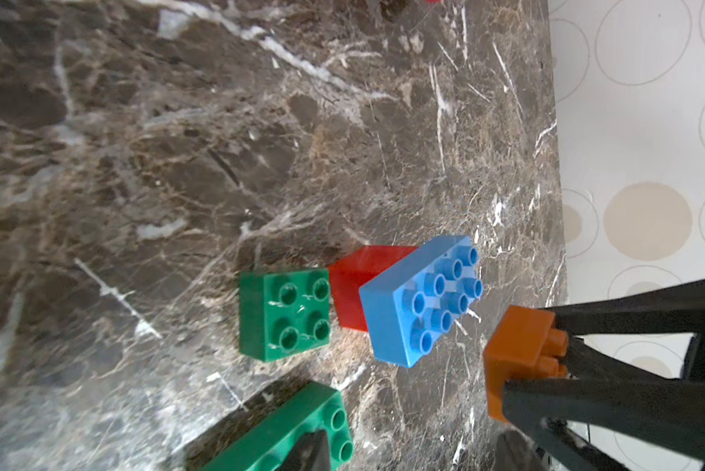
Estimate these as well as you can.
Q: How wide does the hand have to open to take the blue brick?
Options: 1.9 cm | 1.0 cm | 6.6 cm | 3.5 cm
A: 3.5 cm
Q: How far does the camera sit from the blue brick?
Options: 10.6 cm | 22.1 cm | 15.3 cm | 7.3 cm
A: 15.3 cm
